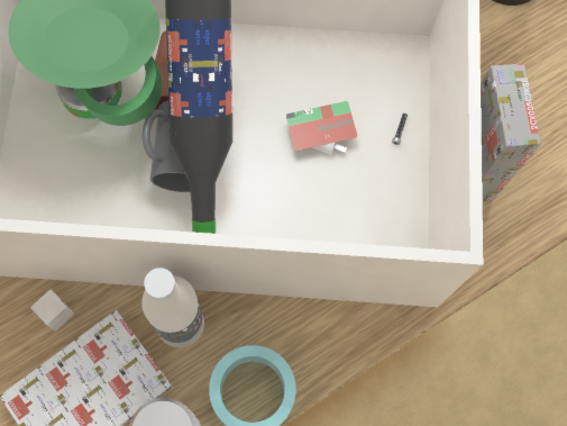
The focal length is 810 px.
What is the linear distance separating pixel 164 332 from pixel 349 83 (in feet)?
1.456

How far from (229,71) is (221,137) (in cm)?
7.8

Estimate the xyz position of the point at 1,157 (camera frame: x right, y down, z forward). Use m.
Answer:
(-0.378, -0.074, 1.079)

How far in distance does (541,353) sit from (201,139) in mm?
1223

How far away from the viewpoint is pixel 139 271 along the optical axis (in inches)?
37.71

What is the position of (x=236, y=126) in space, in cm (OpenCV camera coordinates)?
(-6.4, -11.8, 110.3)

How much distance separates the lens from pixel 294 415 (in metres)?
0.992

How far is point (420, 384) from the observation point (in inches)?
72.53

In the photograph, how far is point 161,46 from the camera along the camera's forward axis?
1.080 meters

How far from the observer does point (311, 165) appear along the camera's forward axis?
108.9 centimetres

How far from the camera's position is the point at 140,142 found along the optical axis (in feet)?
3.583

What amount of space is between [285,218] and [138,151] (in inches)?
8.61

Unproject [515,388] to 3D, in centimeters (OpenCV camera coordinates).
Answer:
(52.2, 39.3, 184.6)

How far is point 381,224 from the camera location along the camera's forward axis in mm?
1066

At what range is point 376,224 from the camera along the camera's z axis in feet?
3.498

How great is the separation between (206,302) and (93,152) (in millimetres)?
257

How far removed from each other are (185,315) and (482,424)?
3.766 feet

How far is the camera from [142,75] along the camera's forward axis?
3.682ft
